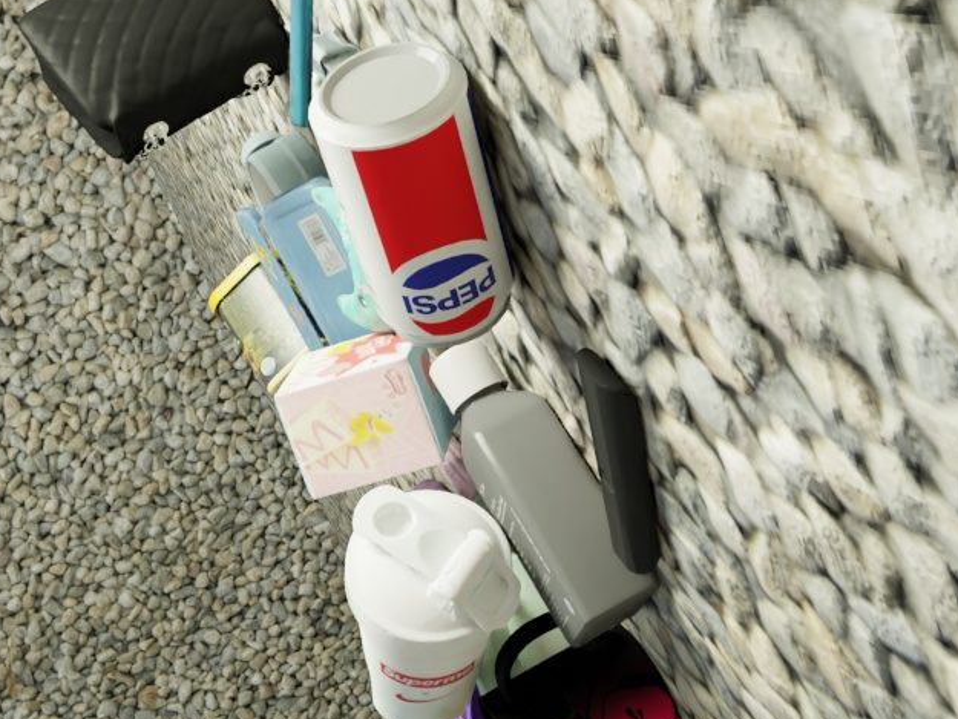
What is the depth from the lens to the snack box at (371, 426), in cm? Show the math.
Opposite edges: (293, 452), (443, 402)
Real span across the view ≈ 10.6 cm
Span in the image = √((443 − 293)² + (452 − 402)²) = 158 px
Focal length ≈ 1410 px
Depth = focal length × real span / span in the image = 1410 × 10.6 / 158 = 94.6 cm
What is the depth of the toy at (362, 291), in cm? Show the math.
Opposite edges: (313, 189), (371, 331)
Real span across the view ≈ 10.1 cm
Span in the image = √((371 − 313)² + (331 − 189)²) = 153 px
Depth = focal length × real span / span in the image = 1410 × 10.1 / 153 = 93.1 cm
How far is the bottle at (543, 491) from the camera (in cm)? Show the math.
Opposite edges: (473, 340), (616, 625)
Real span across the view ≈ 17.7 cm
Span in the image = √((616 − 473)² + (625 − 340)²) = 319 px
Depth = focal length × real span / span in the image = 1410 × 17.7 / 319 = 78.2 cm
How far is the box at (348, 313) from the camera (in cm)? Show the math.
Opposite edges: (294, 188), (442, 447)
Real span across the view ≈ 21.5 cm
Span in the image = √((442 − 294)² + (447 − 188)²) = 298 px
Depth = focal length × real span / span in the image = 1410 × 21.5 / 298 = 101.7 cm
